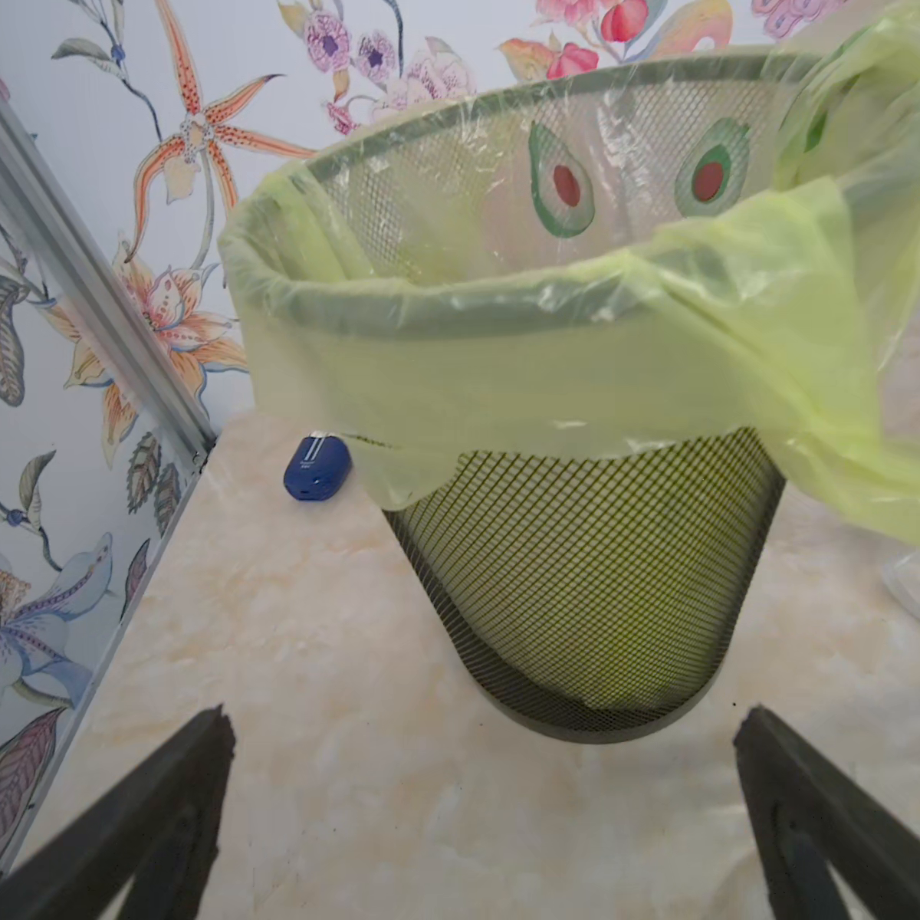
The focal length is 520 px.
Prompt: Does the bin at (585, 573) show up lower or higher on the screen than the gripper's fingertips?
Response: higher

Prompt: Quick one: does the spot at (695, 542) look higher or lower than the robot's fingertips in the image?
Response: higher

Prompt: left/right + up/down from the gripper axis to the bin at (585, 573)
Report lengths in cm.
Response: 3.6 right; 3.5 down

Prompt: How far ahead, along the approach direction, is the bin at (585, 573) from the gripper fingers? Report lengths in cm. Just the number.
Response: 8.7

